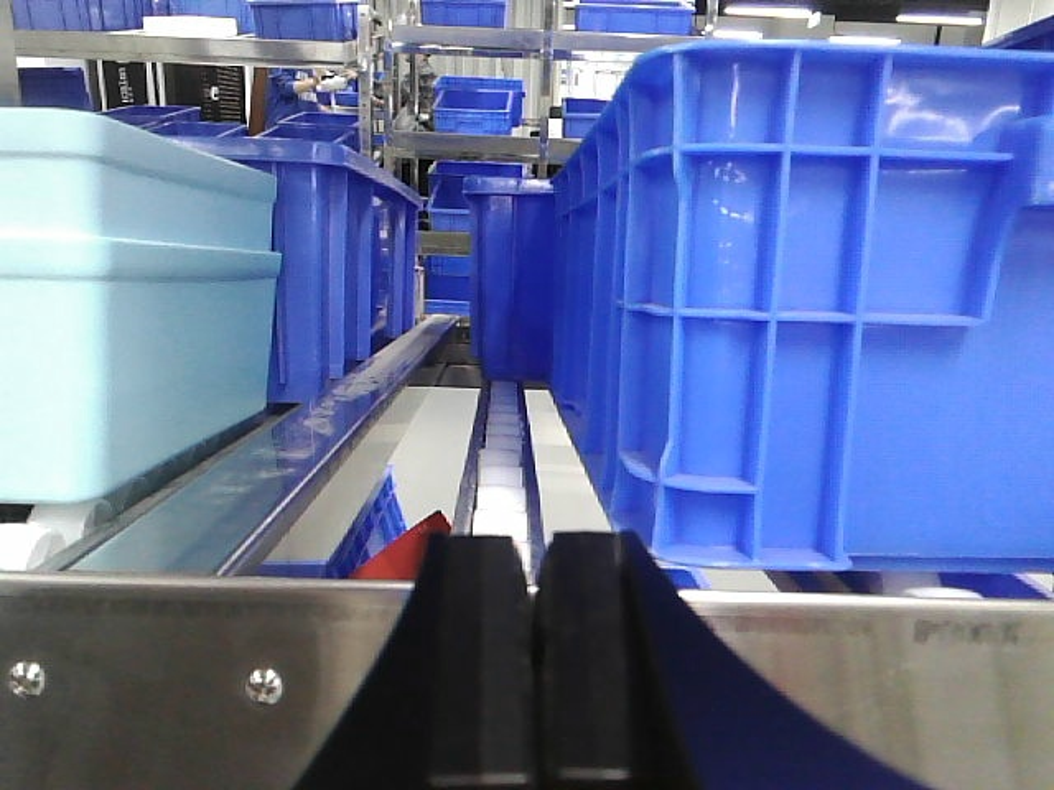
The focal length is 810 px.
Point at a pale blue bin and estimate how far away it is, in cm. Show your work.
Location: (124, 315)
Endpoints: (140, 130), (140, 474)
Apparent span = 474 - 130 = 344 px
Real span ≈ 14.2 cm
Depth = focal length * real span / apparent span = 810 * 14.2 / 344 = 33.4 cm
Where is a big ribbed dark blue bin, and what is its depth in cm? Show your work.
Location: (807, 297)
Endpoints: (766, 567), (771, 41)
Apparent span = sqrt((771 - 766)^2 + (567 - 41)^2) = 526 px
Real span ≈ 16.9 cm
Depth = focal length * real span / apparent span = 810 * 16.9 / 526 = 26.0 cm
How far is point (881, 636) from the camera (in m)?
0.21
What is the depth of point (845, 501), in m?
0.27
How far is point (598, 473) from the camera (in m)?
0.38
